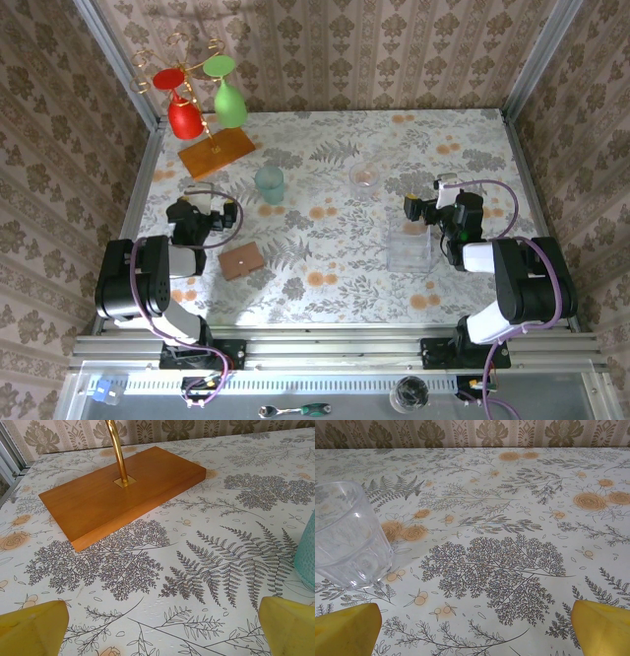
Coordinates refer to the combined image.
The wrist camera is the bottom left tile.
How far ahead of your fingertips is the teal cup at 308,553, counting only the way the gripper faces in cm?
6.5 centimetres
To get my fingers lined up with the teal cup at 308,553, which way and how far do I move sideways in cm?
Right: 11.9 centimetres
